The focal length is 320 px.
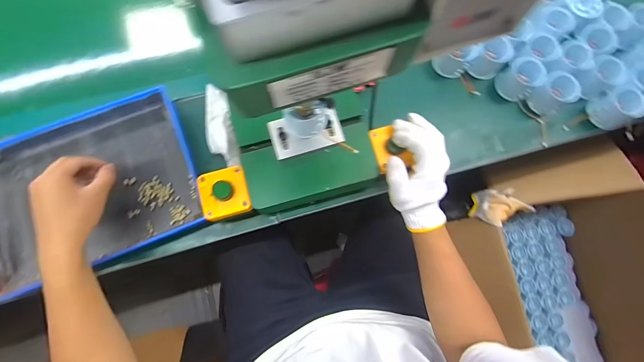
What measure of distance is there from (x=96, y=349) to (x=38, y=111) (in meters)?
0.435

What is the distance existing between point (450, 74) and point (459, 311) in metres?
0.399

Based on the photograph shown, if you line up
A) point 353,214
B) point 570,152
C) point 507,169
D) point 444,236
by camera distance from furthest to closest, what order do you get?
point 507,169 → point 570,152 → point 353,214 → point 444,236

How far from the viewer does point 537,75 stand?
1.725 feet

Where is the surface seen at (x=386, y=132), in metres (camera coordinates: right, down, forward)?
(0.097, -0.073, 0.473)

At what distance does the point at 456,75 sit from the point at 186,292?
112.8 cm

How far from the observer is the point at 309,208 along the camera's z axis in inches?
20.34

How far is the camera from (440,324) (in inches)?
19.46

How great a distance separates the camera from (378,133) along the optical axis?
47.7 centimetres

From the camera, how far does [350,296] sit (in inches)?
24.38

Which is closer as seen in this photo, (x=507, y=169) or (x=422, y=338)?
(x=422, y=338)

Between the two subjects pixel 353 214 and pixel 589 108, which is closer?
pixel 589 108

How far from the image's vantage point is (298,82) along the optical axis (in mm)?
190

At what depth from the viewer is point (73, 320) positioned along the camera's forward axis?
38.9 centimetres

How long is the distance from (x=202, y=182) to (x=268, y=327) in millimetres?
307

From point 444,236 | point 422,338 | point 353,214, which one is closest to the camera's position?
point 444,236

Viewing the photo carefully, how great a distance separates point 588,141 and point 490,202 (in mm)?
465

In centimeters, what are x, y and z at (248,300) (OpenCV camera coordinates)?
(-13.9, 22.5, 59.8)

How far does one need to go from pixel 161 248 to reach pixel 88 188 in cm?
13.6

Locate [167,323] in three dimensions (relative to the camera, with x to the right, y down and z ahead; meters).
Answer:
(-0.553, 0.509, 1.136)

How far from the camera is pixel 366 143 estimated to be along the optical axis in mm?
476

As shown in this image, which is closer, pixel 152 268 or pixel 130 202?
pixel 130 202

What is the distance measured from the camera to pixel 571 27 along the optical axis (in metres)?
0.558
